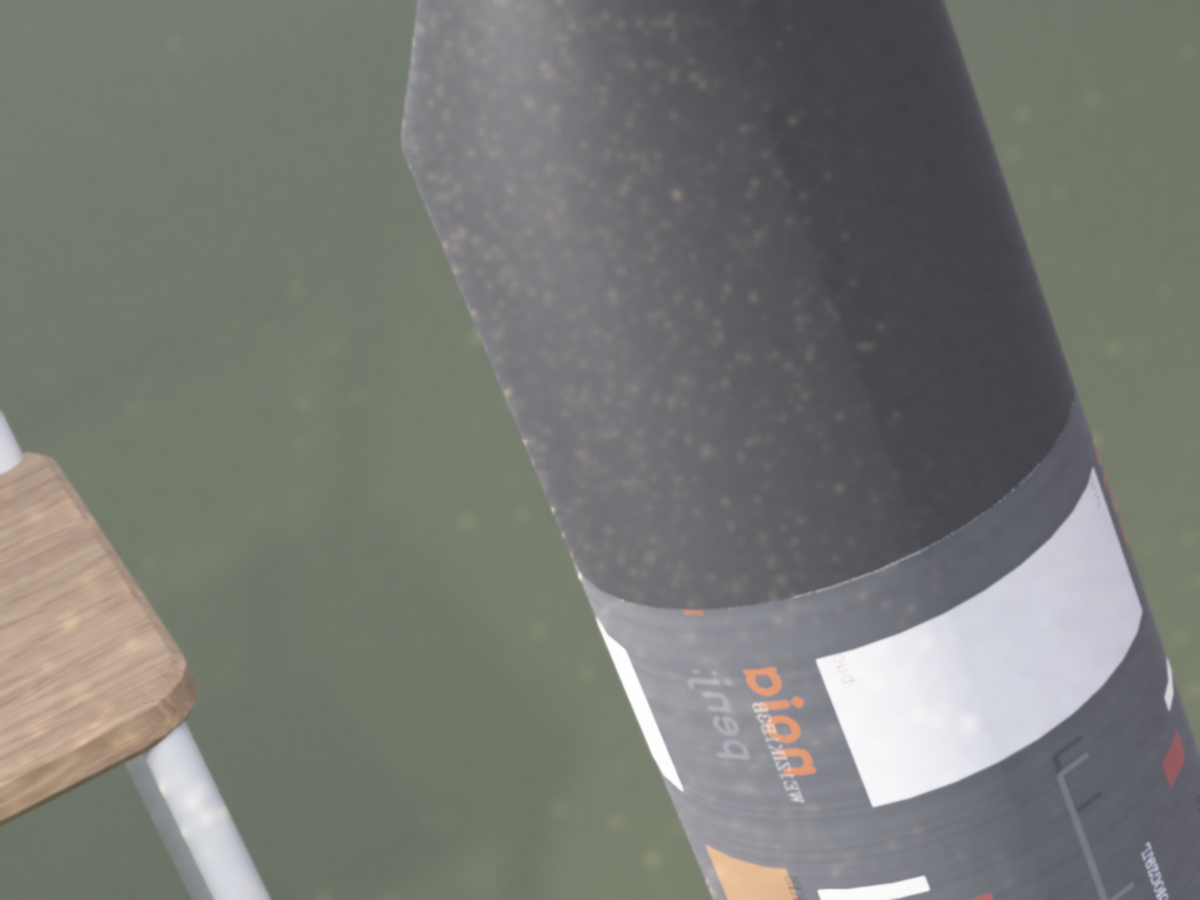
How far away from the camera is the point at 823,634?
0.574 meters

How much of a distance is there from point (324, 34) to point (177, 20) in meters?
0.330

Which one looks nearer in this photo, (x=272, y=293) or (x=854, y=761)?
(x=854, y=761)

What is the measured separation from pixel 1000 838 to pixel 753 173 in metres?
0.123

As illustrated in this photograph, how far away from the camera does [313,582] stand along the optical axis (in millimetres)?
3083

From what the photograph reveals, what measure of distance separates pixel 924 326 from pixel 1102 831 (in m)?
0.097

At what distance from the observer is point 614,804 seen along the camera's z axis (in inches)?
102.50

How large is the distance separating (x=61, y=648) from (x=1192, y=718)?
31.52 inches

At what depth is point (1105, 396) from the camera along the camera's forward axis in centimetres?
287.4

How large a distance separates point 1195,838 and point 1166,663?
30mm

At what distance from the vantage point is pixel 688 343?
1.811ft

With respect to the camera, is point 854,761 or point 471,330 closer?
point 854,761

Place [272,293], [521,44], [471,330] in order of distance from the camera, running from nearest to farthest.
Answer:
[521,44], [471,330], [272,293]

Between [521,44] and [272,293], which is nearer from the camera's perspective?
[521,44]

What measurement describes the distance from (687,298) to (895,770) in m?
0.089

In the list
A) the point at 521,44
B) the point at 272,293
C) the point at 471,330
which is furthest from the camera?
the point at 272,293

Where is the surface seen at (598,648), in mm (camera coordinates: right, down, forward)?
(-1, 152, 2810)

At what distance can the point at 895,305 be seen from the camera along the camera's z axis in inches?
21.89

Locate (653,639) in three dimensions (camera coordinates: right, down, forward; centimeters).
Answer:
(0.9, 3.0, 59.0)

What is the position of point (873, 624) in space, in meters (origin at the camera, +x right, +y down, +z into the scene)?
(0.043, 0.027, 0.573)

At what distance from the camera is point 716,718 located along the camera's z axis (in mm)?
591

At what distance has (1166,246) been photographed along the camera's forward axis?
10.059ft

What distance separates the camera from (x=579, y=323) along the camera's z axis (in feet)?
1.826
